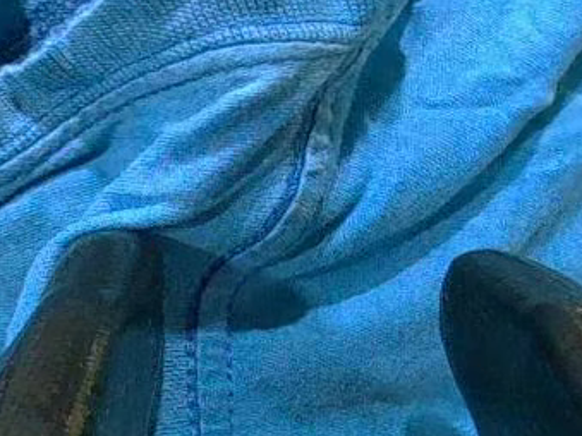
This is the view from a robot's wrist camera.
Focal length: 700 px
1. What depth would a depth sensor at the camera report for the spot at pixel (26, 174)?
I'd estimate 0.106 m.
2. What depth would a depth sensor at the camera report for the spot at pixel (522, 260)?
I'd estimate 0.094 m.
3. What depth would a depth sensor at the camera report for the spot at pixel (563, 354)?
I'd estimate 0.072 m.
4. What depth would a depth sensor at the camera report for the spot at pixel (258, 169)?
I'd estimate 0.105 m.
